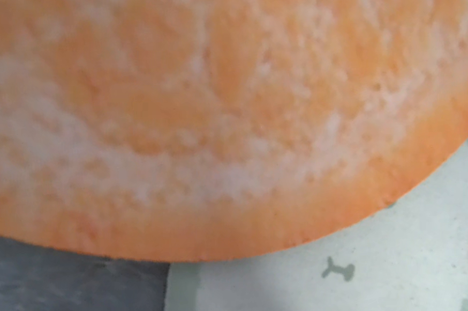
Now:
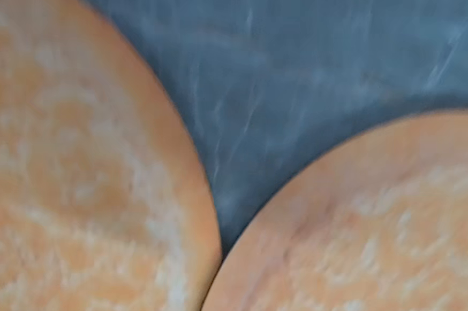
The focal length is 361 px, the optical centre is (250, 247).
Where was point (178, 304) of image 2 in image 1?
out of view
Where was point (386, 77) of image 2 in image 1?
out of view
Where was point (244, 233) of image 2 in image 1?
out of view
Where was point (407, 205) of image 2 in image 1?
out of view
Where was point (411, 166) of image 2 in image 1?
out of view
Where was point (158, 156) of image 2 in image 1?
out of view
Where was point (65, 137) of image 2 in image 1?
out of view
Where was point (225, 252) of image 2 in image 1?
out of view
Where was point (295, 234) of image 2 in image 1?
out of view
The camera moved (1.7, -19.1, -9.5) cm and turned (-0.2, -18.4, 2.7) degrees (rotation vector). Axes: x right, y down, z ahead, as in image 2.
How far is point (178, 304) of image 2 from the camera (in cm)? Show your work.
In image 1: out of view, so can't triangulate
Estimated depth: about 13.9 cm
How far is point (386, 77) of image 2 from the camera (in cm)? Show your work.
In image 1: out of view, so can't triangulate
Estimated depth: about 13.6 cm
